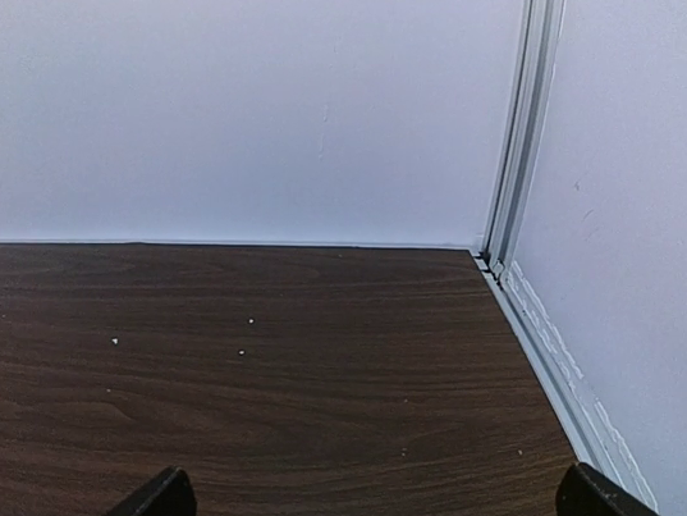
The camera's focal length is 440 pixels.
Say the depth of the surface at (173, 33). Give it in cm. about 37.3 centimetres
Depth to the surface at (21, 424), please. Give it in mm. about 225 millimetres
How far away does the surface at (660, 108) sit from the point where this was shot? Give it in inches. about 9.1 inches
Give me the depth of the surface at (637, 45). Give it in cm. about 24.5 centimetres
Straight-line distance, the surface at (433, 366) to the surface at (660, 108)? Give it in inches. about 9.9 inches
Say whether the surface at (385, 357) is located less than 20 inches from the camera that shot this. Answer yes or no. yes
